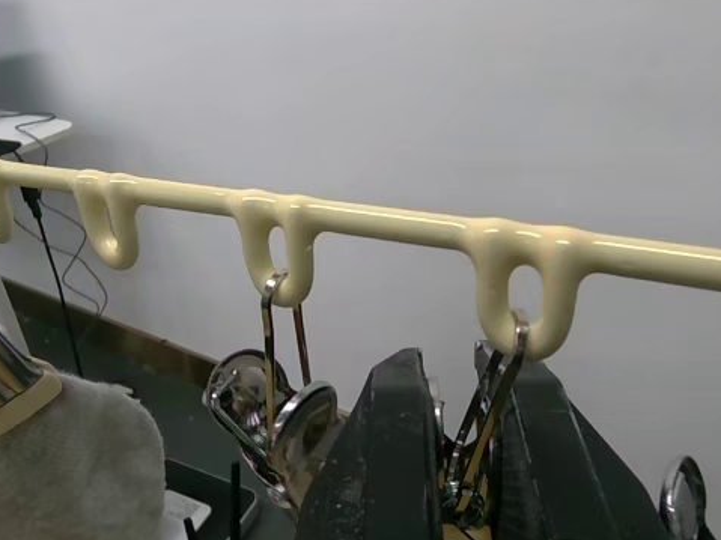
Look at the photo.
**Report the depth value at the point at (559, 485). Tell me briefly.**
Estimated at 2.5 inches.

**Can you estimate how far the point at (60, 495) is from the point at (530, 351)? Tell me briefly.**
6.5 inches or so.

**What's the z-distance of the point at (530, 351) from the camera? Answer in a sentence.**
The point at (530, 351) sits about 2.9 inches away.

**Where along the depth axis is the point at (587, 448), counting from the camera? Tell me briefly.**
Looks like 2.7 inches.

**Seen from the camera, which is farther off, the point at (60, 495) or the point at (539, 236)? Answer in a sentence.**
The farther one is the point at (60, 495).

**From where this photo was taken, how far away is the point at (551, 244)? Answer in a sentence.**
That's 2.7 inches.

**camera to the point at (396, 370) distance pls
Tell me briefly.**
Around 3.3 inches.

